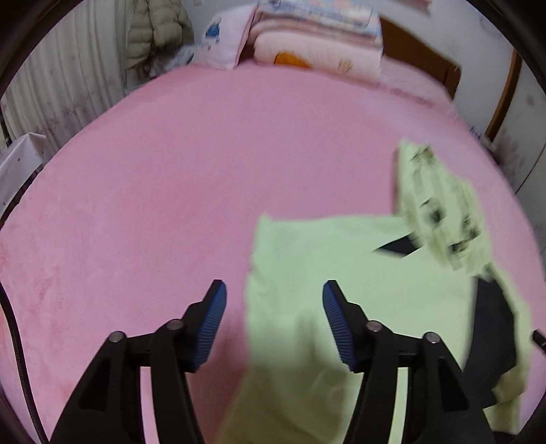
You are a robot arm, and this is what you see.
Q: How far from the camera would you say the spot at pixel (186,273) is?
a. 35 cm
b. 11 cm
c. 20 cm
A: c
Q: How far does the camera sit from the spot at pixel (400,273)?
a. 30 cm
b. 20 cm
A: b
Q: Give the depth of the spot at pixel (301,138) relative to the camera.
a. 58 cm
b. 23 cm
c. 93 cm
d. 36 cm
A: d
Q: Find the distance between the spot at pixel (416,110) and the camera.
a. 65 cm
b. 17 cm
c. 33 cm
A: a
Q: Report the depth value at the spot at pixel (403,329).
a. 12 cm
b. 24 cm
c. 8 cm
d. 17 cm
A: d
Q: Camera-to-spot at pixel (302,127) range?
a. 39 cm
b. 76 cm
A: a
